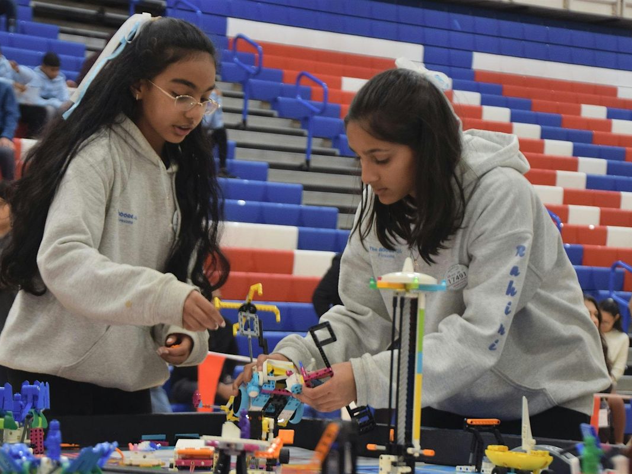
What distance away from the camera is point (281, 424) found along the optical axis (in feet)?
5.49

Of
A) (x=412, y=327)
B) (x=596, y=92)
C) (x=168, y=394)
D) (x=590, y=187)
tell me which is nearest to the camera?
(x=412, y=327)

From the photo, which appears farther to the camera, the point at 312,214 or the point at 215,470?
the point at 312,214

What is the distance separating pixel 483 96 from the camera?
1049cm

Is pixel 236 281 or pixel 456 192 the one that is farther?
pixel 236 281

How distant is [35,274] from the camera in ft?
5.88

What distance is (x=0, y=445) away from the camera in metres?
1.44

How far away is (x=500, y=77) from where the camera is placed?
11332 millimetres

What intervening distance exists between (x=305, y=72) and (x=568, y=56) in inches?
187

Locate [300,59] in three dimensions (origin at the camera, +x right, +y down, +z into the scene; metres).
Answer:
(-0.18, -1.95, 9.97)

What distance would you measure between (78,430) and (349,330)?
571 millimetres

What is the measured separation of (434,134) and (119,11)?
9195mm

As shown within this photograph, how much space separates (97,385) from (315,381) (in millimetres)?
570

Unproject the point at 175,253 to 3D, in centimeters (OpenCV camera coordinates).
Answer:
(-30, 4, 196)

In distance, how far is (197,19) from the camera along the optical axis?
30.7 ft

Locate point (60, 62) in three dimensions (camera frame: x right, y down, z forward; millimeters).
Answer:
(-2039, -1390, 7222)

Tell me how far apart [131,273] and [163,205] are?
0.37m

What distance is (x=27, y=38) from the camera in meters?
8.19

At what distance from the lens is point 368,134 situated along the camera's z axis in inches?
64.5

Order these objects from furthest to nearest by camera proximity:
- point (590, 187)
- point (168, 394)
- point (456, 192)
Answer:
point (590, 187)
point (168, 394)
point (456, 192)

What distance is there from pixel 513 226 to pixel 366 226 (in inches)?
13.4

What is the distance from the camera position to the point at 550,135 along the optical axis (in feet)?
32.8

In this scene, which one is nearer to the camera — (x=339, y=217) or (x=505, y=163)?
(x=505, y=163)
